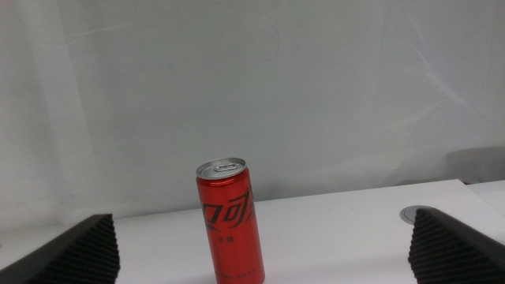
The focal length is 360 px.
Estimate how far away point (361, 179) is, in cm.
63.3
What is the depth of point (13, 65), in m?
0.543
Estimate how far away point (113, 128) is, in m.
0.582
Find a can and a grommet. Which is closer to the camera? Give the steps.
Can: at (230, 225), depth ≈ 36.1 cm
Grommet: at (409, 213), depth ≈ 50.9 cm
Compare the depths: 36.1 < 50.9
Closer to the camera: can
